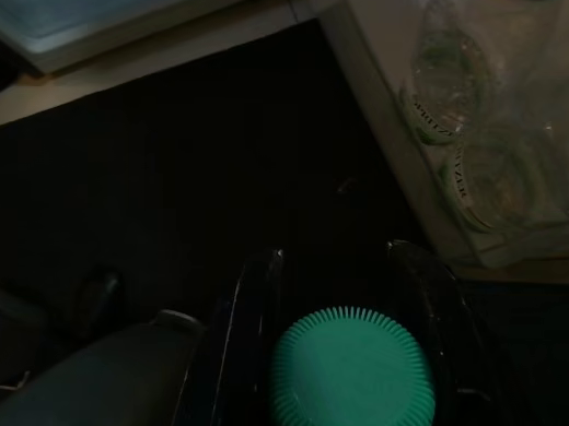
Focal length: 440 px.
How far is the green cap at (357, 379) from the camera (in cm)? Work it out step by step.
Actual size ≈ 2.6 cm
Opposite edges: (269, 379), (432, 379)
Apparent size = 432 - 269 = 163 px
Depth = focal length * actual size / apparent size = 440 * 2.6 / 163 = 7.0 cm
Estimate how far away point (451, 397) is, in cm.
6.6
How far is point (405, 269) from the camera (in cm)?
9.0
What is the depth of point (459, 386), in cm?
6.5
